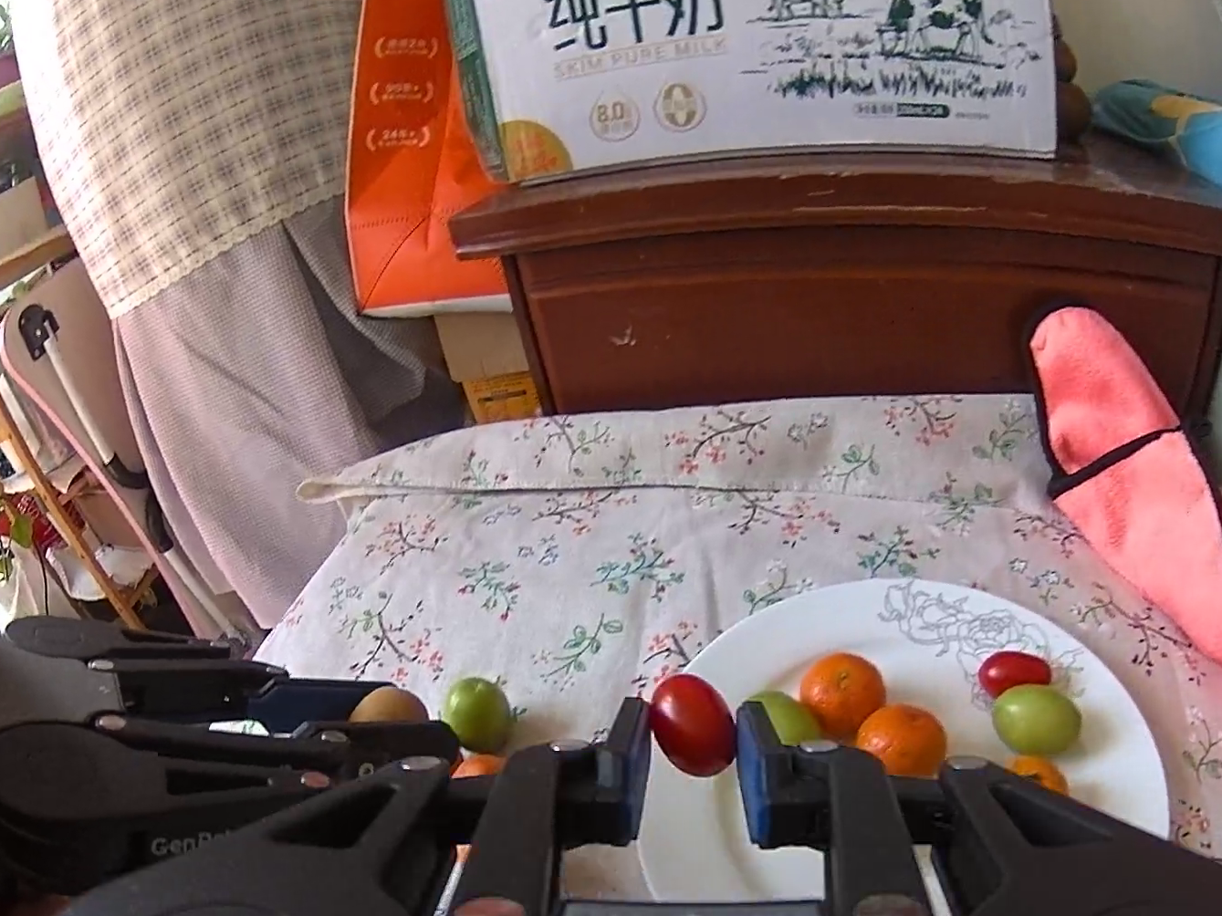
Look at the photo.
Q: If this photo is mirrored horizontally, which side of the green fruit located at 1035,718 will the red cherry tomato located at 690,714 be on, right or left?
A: right
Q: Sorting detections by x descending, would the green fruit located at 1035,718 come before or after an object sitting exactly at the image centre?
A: before
